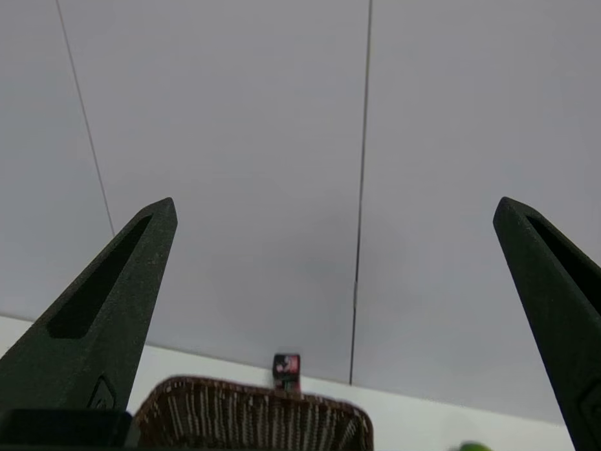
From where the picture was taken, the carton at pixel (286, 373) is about 63.4 centimetres away.
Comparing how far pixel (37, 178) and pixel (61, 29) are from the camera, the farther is pixel (37, 178).
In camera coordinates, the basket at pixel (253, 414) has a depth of 53.7 centimetres.
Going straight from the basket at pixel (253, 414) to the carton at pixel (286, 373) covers 10.6 centimetres.
